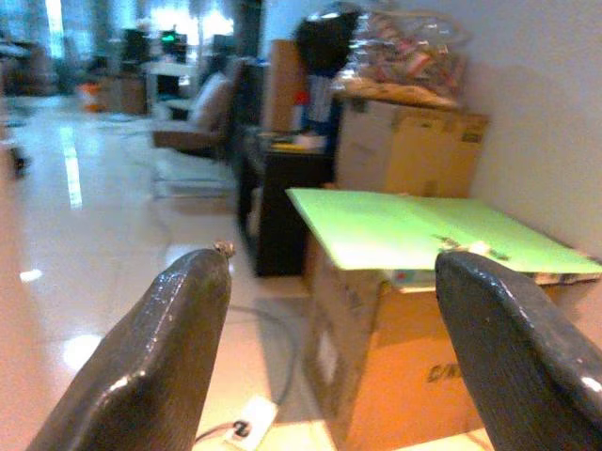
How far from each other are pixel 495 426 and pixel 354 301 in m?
0.814

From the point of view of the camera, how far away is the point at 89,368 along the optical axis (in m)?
0.060

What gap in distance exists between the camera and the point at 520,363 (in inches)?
2.56

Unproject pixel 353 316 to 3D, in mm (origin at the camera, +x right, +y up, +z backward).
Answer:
(115, -207, -879)

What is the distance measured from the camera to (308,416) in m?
1.030

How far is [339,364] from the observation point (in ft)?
3.120

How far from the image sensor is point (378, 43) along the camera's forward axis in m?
1.158

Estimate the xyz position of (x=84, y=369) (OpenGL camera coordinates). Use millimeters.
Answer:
(-35, -23, -61)

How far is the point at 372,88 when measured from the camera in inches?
46.76

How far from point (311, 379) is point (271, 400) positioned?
133 mm

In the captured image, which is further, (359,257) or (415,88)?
(415,88)

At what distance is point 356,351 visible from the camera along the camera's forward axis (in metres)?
0.864

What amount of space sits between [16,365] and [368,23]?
1.222m

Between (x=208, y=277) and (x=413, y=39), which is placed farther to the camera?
(x=413, y=39)

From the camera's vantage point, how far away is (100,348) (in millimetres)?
64

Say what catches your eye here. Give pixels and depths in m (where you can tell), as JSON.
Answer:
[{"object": "glossy floor", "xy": [84, 244]}, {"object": "dark cabinet", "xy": [272, 216]}, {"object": "green board", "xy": [395, 230], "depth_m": 0.882}, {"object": "chair", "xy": [202, 117]}, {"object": "pale wall", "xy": [535, 131]}, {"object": "white power strip", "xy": [246, 422], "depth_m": 0.955}]

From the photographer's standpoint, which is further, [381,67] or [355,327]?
[381,67]

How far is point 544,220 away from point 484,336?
110.2 centimetres
